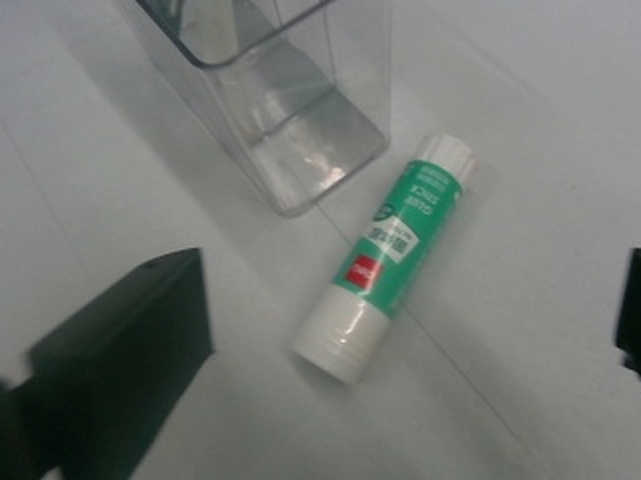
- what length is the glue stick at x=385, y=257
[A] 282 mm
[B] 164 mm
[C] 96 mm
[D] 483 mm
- C
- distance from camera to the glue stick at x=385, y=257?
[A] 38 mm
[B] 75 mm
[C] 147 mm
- C
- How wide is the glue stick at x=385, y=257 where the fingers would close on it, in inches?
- 0.9 in
